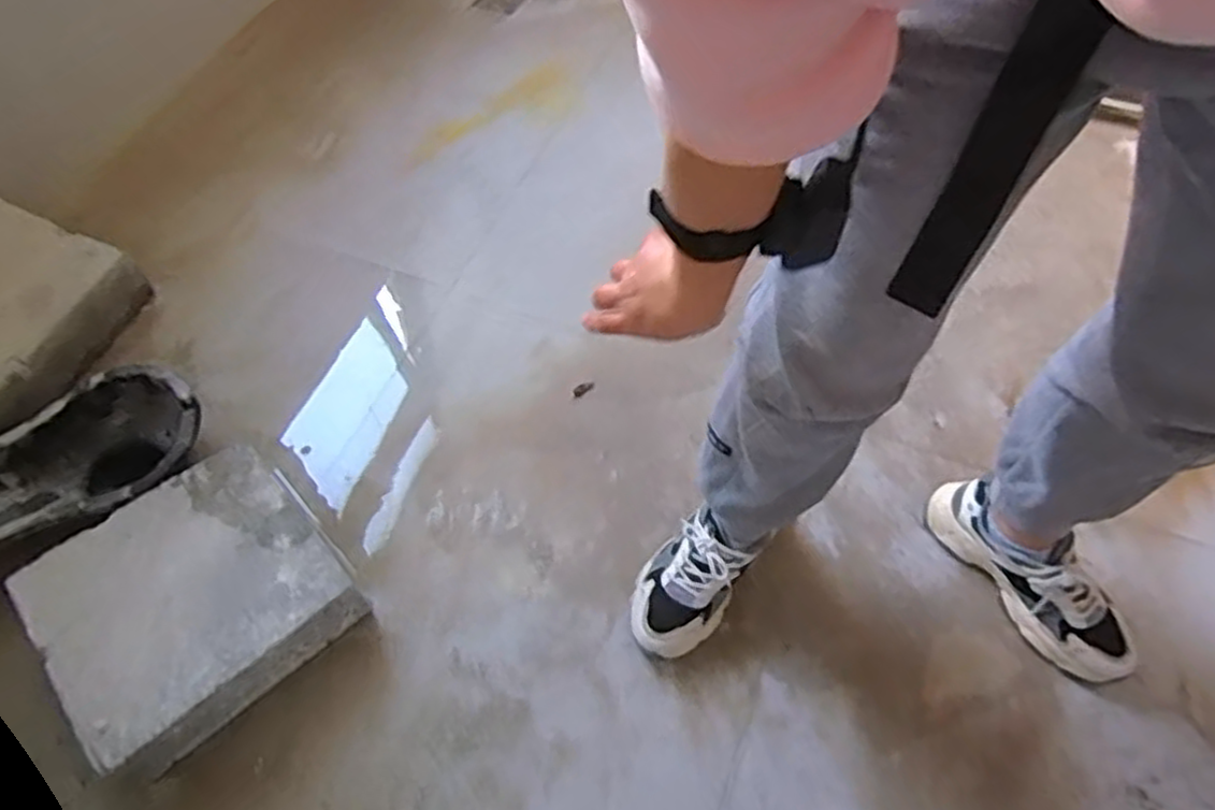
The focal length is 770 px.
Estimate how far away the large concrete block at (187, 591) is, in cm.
90.0
